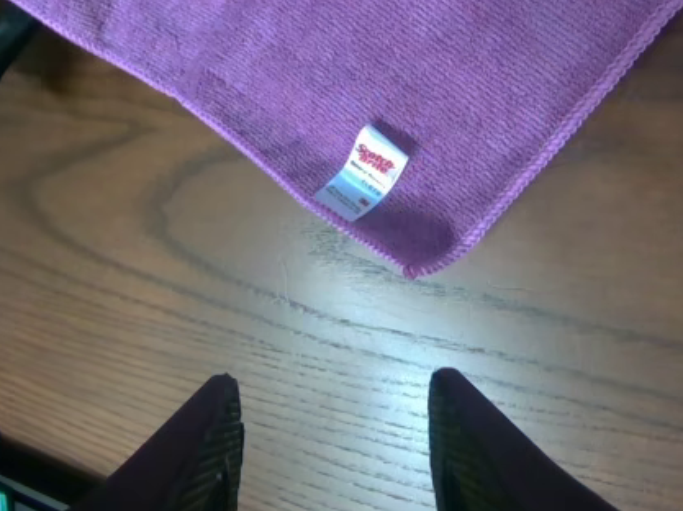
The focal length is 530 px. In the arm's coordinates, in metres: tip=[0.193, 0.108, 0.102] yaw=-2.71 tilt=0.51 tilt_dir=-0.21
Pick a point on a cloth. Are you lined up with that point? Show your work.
Cloth: at (447, 33)
Going straight down, the gripper lands at: (452, 273)
Gap right in the picture ≈ -0.004 m
Gap up in the picture ≈ 0.087 m
Picture right, in the arm's axes = (cos(yaw), sin(yaw)) = (cos(-2.71), sin(-2.71)) = (-0.908, -0.418)
Picture up, in the arm's axes = (-sin(yaw), cos(yaw)) = (0.418, -0.908)
Move = gap right * picture right + gap up * picture up = -0.004 * (-0.908, -0.418) + 0.087 * (0.418, -0.908) = (0.040, -0.077) m
Target = tip + move = (0.193, 0.108) + (0.040, -0.077) = (0.233, 0.031) m
Length of the move = sqrt(0.040^2 + (-0.077)^2) = 0.087 m
Lined up (within 0.02 m)? 0.087 >= 0.02, so no
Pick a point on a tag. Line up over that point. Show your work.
Tag: at (364, 180)
Going straight down, the gripper lands at: (452, 273)
Gap right in the picture ≈ -0.034 m
Gap up in the picture ≈ 0.033 m
Picture right, in the arm's axes = (cos(yaw), sin(yaw)) = (cos(-2.71), sin(-2.71)) = (-0.908, -0.418)
Picture up, in the arm's axes = (-sin(yaw), cos(yaw)) = (0.418, -0.908)
Move = gap right * picture right + gap up * picture up = -0.034 * (-0.908, -0.418) + 0.033 * (0.418, -0.908) = (0.045, -0.016) m
Target = tip + move = (0.193, 0.108) + (0.045, -0.016) = (0.238, 0.092) m
Length of the move = sqrt(0.045^2 + (-0.016)^2) = 0.048 m
Already lined up (within 0.02 m)? 0.048 >= 0.02, so no
